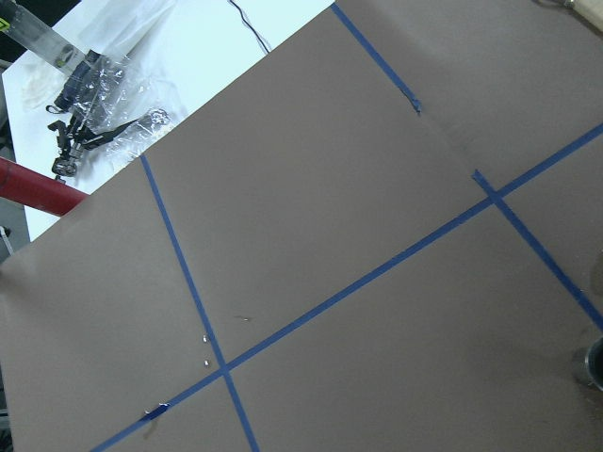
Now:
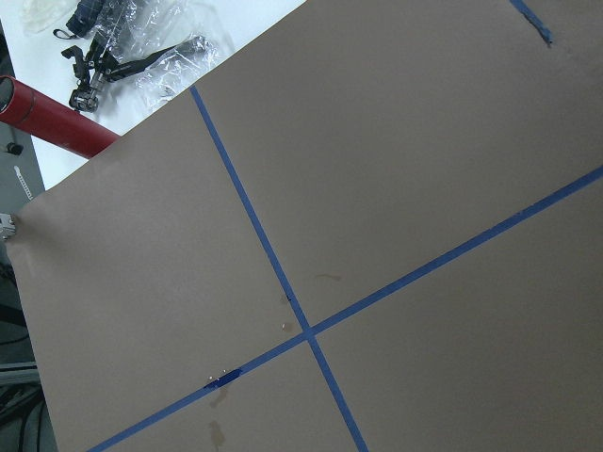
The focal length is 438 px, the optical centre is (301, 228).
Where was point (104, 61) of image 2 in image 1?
[80, 133]
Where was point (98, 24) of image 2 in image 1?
[76, 102]
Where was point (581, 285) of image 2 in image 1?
[442, 321]
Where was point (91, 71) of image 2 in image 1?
[71, 141]
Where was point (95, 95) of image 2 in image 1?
[74, 162]
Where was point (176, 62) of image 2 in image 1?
[139, 132]
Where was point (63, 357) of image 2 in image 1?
[28, 394]
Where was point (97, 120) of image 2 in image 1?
[76, 183]
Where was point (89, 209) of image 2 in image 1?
[57, 263]
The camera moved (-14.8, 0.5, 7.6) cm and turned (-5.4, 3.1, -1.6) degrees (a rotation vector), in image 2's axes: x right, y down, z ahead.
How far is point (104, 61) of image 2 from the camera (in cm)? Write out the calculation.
Same point in image 1: (80, 133)
Lens distortion: small
Corrected for the turn = (80, 133) rotated by (5.4, -3.1, 1.6) degrees = (46, 78)
Parallax in x = 46 − 104 = -58 px
Pixels from centre = 46 − 301 = -255 px
Depth = (focal length × move right − pixels from centre × move ahead) / parallax = (438 × (-14.8) − (-255) × 7.6) / (-58) = (-6482.4 − (-1938)) / (-58) = -4544.4 / (-58) = 78.4 cm
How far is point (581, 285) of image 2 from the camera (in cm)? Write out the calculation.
Same point in image 1: (442, 321)
Lens distortion: small
Corrected for the turn = (442, 321) rotated by (5.4, -3.1, 1.6) degrees = (412, 281)
Parallax in x = 412 − 581 = -169 px
Pixels from centre = 412 − 301 = 111 px
Depth = (focal length × move right − pixels from centre × move ahead) / parallax = (438 × (-14.8) − 111 × 7.6) / (-169) = (-6482.4 − 843.6) / (-169) = -7326 / (-169) = 43.3 cm
